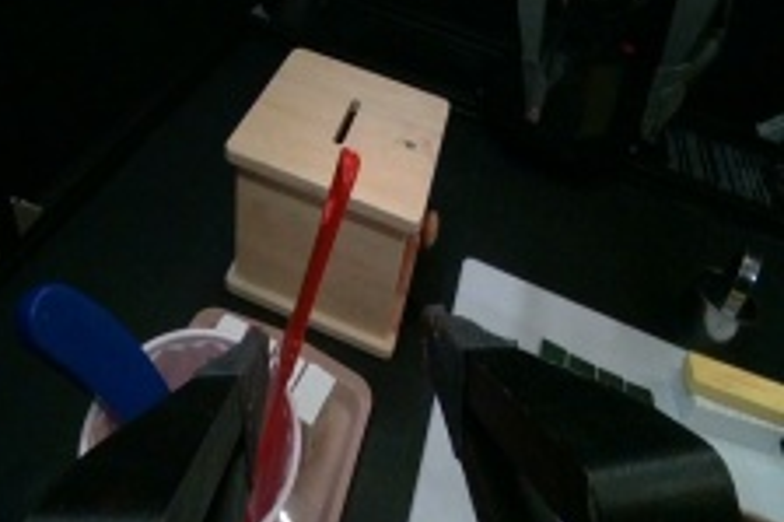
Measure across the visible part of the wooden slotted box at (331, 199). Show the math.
Actual size ≈ 14.5 cm
Edges: (235, 177), (422, 221)
Apparent size = √((422 − 235)² + (221 − 177)²) = 192 px
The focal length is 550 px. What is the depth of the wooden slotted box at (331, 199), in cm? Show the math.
Distance = focal length × actual size ÷ apparent size = 550 × 14.5 ÷ 192 = 41.5 cm
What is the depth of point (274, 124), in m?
0.429
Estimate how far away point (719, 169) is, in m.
0.672
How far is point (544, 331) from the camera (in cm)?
46.8
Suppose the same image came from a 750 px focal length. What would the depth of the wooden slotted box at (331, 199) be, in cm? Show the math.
Distance = focal length × actual size ÷ apparent size = 750 × 14.5 ÷ 192 = 56.6 cm
